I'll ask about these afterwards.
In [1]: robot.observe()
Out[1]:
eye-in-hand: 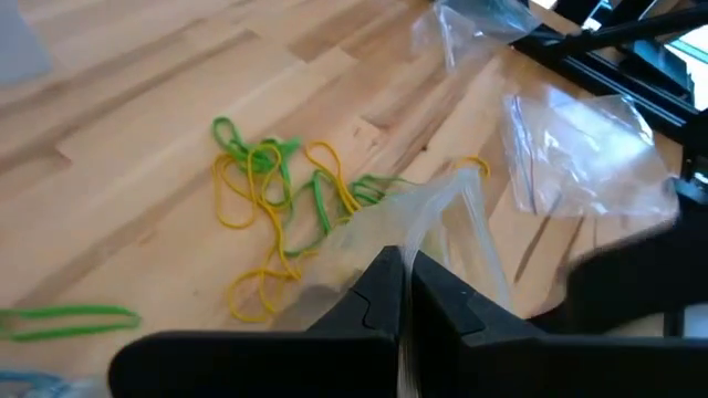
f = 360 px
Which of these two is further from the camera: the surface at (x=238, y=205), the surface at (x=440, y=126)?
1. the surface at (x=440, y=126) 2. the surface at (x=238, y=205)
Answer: 1. the surface at (x=440, y=126)
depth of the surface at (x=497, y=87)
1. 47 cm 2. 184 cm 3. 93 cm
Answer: 1. 47 cm
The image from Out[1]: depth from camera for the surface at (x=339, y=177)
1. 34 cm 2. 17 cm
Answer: 1. 34 cm
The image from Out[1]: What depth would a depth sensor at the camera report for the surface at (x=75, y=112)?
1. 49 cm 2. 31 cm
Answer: 2. 31 cm
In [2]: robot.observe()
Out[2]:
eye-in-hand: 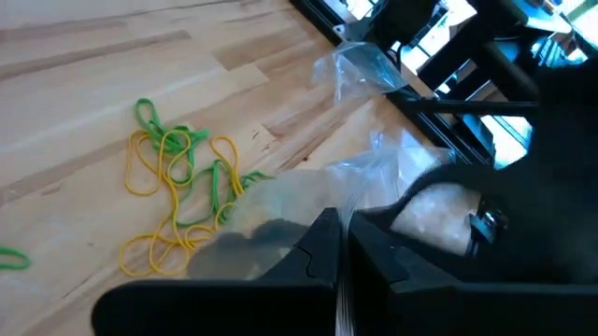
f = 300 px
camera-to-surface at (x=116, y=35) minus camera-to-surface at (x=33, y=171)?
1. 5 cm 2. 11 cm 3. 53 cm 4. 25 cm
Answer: 2. 11 cm
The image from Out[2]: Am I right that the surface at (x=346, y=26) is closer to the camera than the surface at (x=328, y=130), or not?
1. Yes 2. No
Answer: 2. No
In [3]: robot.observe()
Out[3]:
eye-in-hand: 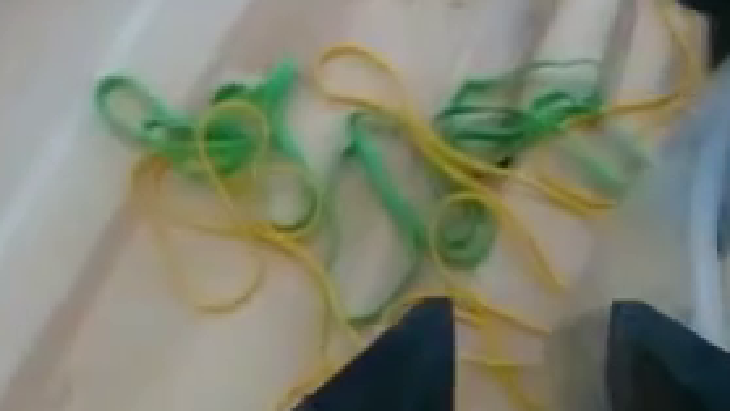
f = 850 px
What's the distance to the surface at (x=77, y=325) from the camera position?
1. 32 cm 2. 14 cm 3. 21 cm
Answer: 1. 32 cm
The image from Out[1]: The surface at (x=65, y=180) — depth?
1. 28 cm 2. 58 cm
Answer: 1. 28 cm
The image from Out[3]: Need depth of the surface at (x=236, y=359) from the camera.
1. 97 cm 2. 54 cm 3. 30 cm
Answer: 3. 30 cm
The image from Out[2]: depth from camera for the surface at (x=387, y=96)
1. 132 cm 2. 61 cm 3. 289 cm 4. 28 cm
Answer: 2. 61 cm
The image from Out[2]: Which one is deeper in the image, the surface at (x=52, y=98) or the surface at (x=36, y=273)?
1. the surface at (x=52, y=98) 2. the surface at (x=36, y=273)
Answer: 1. the surface at (x=52, y=98)
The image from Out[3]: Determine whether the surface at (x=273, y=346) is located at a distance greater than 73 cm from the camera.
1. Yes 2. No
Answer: 2. No
